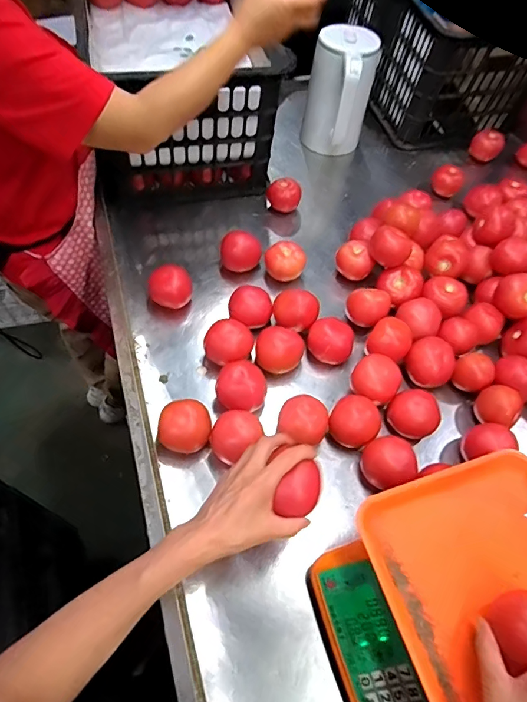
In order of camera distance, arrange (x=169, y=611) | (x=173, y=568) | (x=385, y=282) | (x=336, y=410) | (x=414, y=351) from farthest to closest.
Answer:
1. (x=385, y=282)
2. (x=414, y=351)
3. (x=336, y=410)
4. (x=169, y=611)
5. (x=173, y=568)

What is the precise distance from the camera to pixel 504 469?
0.488 metres

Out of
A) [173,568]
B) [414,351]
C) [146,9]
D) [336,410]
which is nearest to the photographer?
[173,568]

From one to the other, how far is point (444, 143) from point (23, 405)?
5.039 feet

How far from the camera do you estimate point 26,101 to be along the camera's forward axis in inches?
21.79

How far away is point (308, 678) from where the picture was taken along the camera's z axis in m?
0.481

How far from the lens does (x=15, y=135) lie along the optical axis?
60.1 cm

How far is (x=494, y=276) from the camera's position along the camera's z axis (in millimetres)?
771

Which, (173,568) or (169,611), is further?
(169,611)

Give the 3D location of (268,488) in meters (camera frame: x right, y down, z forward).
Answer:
(0.005, 0.138, 0.429)

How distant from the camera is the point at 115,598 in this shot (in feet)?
1.219

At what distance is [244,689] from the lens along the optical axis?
473mm

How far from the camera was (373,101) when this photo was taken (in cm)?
109.4

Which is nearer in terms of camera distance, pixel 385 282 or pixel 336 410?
pixel 336 410

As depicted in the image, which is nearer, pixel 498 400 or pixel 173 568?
pixel 173 568

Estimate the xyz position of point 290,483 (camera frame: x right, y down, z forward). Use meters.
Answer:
(0.029, 0.140, 0.452)

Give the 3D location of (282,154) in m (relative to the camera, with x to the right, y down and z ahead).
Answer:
(0.048, -0.495, 1.076)

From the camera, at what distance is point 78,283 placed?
2.840 feet

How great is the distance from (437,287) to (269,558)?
20.57 inches

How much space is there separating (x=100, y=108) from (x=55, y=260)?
0.313 m

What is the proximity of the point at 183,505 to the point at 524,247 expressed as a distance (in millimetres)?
703

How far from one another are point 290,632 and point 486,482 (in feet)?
0.936

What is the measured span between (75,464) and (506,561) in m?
1.332
